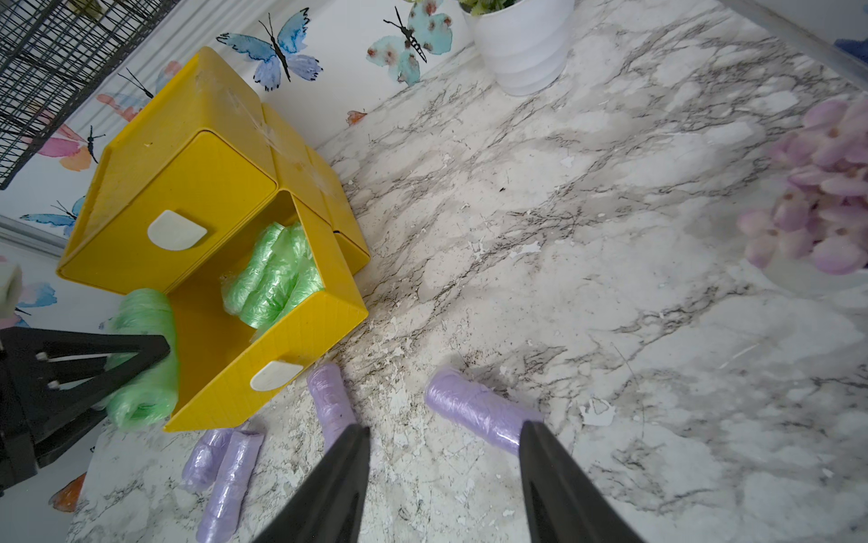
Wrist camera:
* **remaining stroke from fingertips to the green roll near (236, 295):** 21 centimeters
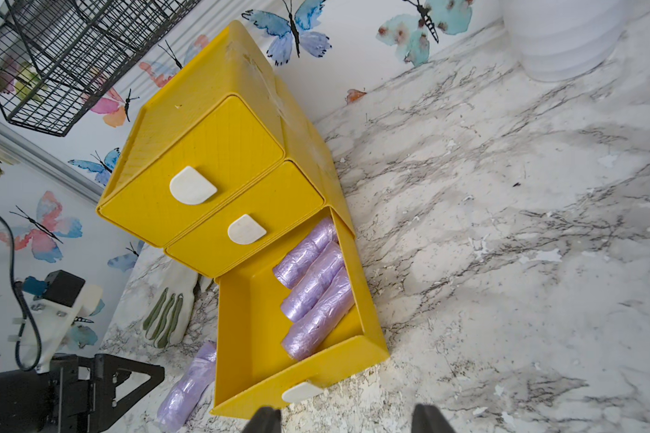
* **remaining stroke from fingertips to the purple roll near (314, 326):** 21 centimeters
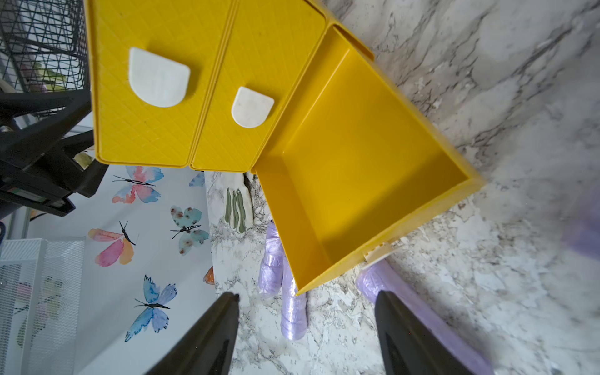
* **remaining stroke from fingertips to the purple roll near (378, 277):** 7 centimeters
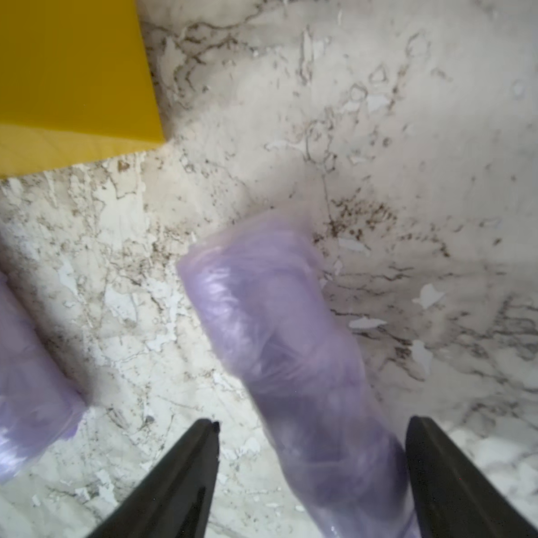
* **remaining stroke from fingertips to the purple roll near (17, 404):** 2 centimeters
